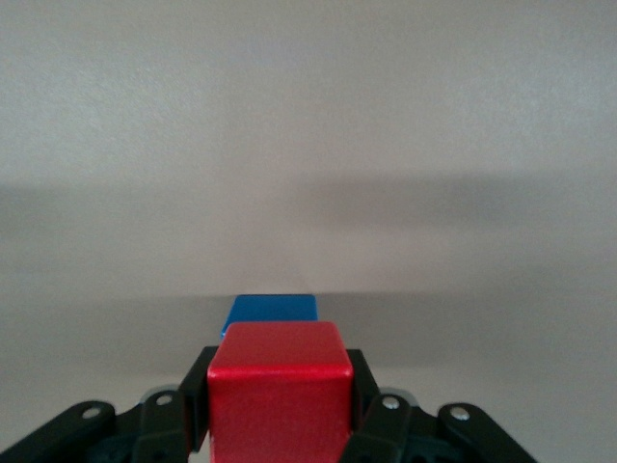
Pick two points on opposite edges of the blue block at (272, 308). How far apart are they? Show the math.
Real size ≈ 5.3 cm
Opposite edges: (227, 317), (315, 301)
Apparent size = √((315 - 227)² + (317 - 301)²) = 89 px
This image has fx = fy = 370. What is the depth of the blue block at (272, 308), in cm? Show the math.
Depth = focal length · real size / apparent size = 370 · 5.3 / 89 = 22.0 cm
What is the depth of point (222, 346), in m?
0.15
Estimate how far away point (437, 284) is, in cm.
23.4
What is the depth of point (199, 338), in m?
0.24
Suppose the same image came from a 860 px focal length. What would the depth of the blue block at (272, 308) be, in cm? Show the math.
Depth = focal length · real size / apparent size = 860 · 5.3 / 89 = 51.2 cm
